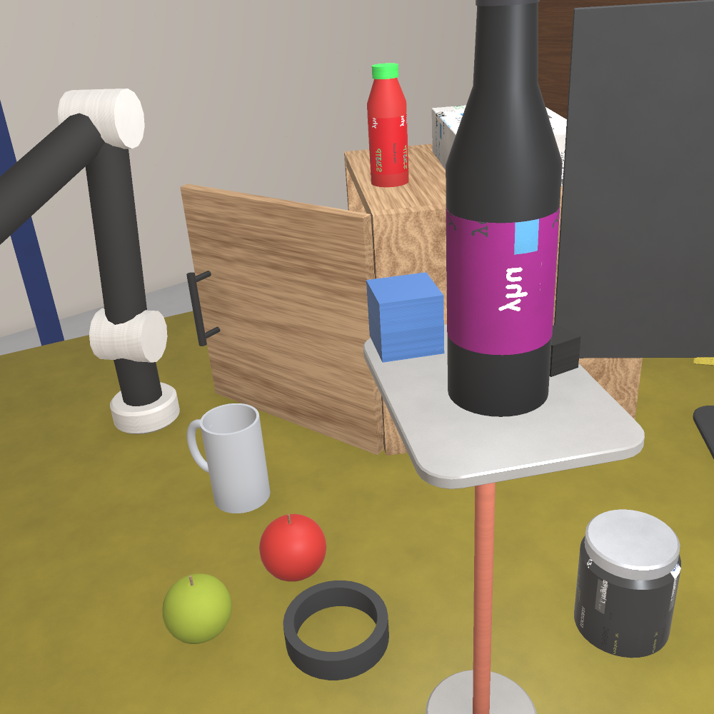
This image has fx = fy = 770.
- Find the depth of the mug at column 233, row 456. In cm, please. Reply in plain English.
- About 84.0cm.
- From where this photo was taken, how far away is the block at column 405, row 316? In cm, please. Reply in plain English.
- About 49.5cm.
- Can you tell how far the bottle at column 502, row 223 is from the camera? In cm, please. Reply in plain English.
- Its depth is about 38.7cm.
